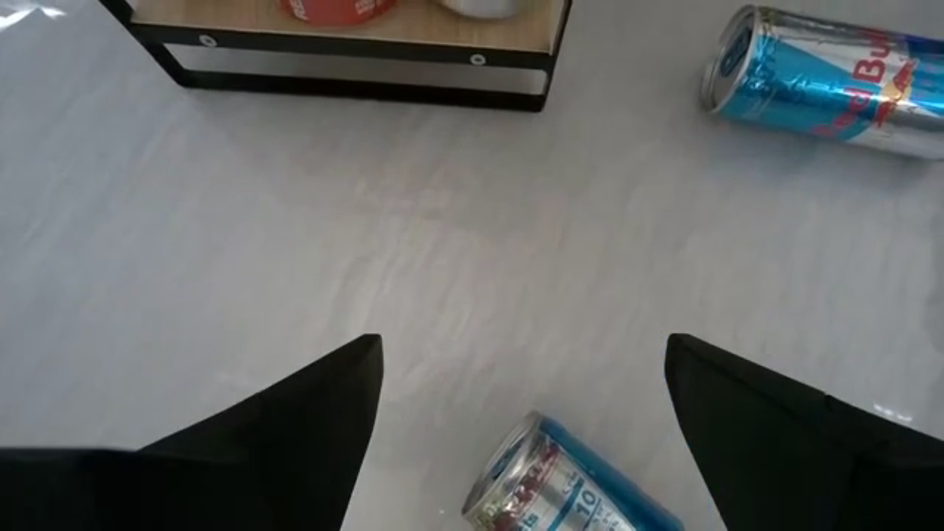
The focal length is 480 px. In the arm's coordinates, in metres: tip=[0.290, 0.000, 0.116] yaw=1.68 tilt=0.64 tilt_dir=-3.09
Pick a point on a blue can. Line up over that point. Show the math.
Blue can: pixel (549, 488)
Going straight down, the gripper lands at: (487, 383)
Gap right in the picture ≈ 0.019 m
Gap up in the picture ≈ -0.039 m
Picture right, in the arm's axes = (cos(yaw), sin(yaw)) = (cos(1.68), sin(1.68)) = (-0.109, 0.994)
Picture up, in the arm's axes = (-sin(yaw), cos(yaw)) = (-0.994, -0.109)
Move = gap right × picture right + gap up × picture up = 0.019 × (-0.109, 0.994) + (-0.039) × (-0.994, -0.109) = (0.037, 0.023) m
Target = tip + move = (0.290, 0.000) + (0.037, 0.023) = (0.327, 0.023) m
Distance to move = √(0.037² + 0.023²) = 0.044 m
Lined up to begin with (within 0.02 m)? 0.044 ≥ 0.02, so no
